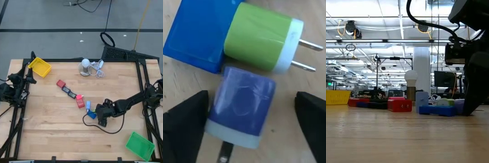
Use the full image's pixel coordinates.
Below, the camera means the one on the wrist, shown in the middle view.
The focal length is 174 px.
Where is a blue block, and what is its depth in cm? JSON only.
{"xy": [204, 21], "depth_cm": 9.5}
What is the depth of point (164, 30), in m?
0.11
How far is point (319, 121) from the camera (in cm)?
7.9
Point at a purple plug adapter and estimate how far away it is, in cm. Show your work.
Position in the image: (241, 103)
Opposite edges: (229, 142), (250, 72)
Span in pixels = sqrt((250 - 229)^2 + (142 - 72)^2) = 73 px
Actual span ≈ 3.5 cm
Depth = focal length * actual span / span in pixels = 174 * 3.5 / 73 = 8.3 cm
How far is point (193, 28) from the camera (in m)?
0.10
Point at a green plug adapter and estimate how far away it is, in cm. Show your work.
Position in the image: (260, 37)
Opposite edges: (265, 69), (284, 15)
Span in pixels = sqrt((284 - 265)^2 + (69 - 15)^2) = 57 px
Actual span ≈ 3.0 cm
Depth = focal length * actual span / span in pixels = 174 * 3.0 / 57 = 9.2 cm
